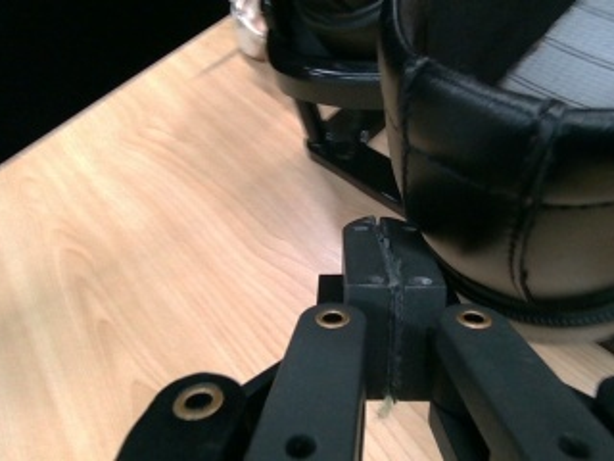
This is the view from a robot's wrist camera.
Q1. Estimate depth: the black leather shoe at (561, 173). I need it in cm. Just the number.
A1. 5

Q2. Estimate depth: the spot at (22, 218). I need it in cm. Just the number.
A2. 40

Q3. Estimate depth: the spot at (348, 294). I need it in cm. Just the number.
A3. 8

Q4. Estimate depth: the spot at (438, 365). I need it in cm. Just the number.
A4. 7

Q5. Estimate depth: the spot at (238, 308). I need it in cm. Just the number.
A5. 28

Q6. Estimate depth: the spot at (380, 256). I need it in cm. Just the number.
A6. 9

